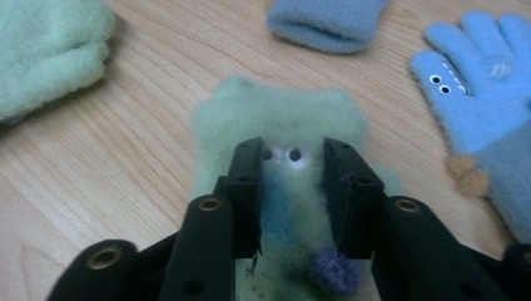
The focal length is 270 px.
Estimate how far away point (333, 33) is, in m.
0.141
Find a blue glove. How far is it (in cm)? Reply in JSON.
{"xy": [472, 75], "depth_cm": 13.1}
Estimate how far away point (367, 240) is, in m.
0.074
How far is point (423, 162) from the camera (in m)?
0.120
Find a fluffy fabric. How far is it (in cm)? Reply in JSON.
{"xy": [332, 25], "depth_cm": 13.5}
